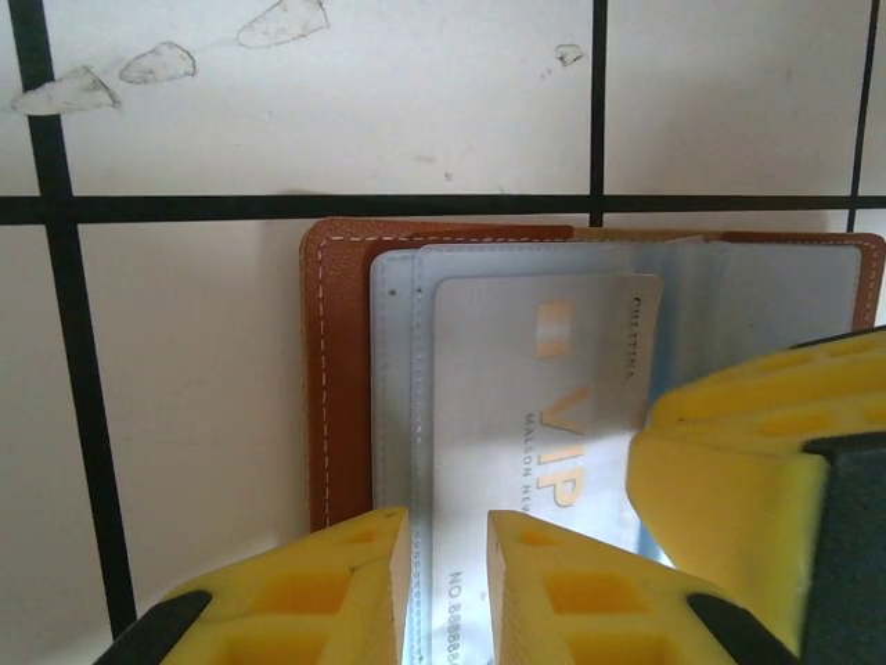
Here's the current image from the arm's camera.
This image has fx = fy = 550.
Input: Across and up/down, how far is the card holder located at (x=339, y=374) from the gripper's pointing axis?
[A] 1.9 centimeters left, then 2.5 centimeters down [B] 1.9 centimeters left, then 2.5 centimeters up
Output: [B]
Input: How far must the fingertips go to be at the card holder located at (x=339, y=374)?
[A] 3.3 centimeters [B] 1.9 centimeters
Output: [A]
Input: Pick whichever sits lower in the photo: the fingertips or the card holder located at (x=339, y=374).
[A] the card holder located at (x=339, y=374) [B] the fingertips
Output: [B]
